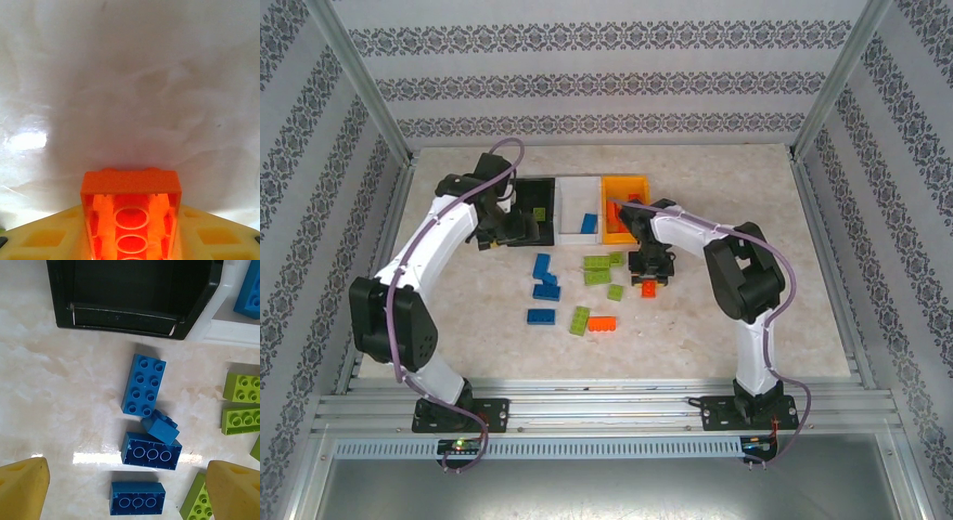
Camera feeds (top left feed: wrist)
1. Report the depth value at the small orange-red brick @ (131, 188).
about 7.0 centimetres
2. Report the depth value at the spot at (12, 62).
about 6.0 centimetres
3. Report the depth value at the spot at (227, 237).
about 6.8 centimetres
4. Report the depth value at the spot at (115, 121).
about 7.0 centimetres
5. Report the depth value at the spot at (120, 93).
about 6.5 centimetres
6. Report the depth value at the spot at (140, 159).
about 7.8 centimetres
